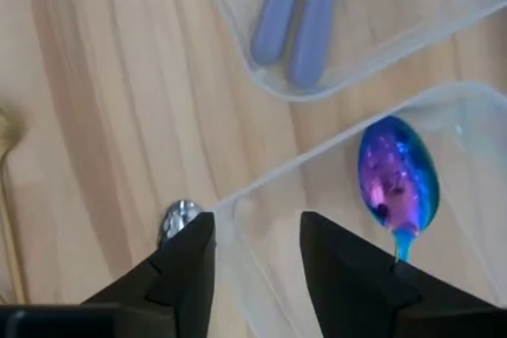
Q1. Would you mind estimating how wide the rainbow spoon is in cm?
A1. About 4.1cm.

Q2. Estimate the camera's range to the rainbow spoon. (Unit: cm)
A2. About 20.6cm.

